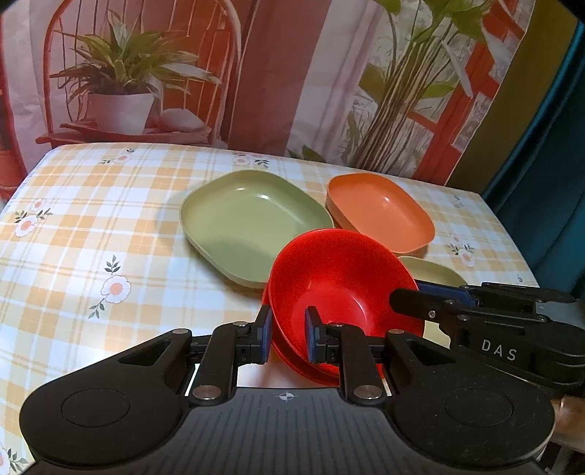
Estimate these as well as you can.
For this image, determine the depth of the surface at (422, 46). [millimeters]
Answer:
333 mm.
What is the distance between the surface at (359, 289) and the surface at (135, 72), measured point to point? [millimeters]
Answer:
475 mm.
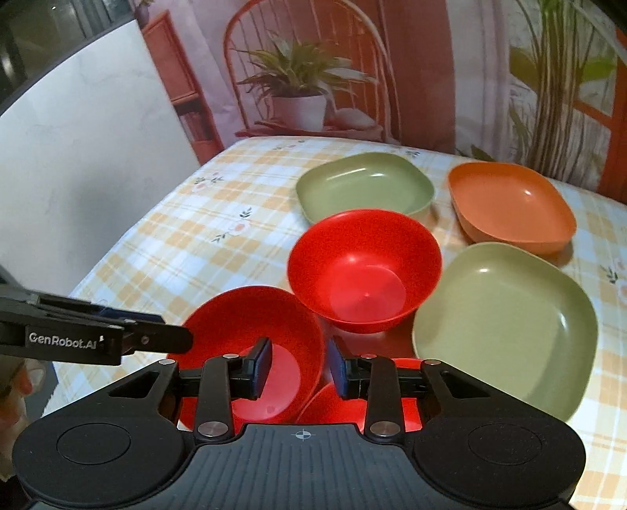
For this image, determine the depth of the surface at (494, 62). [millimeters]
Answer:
279 mm.
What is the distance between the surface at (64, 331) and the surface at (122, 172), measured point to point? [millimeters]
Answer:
1070 mm.
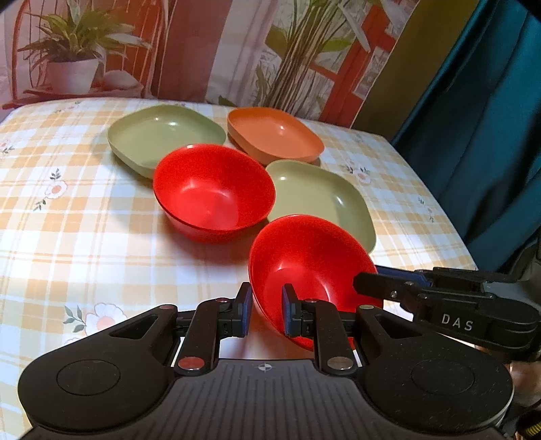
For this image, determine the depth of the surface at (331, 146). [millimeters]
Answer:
469 mm.
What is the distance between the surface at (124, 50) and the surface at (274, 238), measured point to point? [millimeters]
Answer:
505 mm.
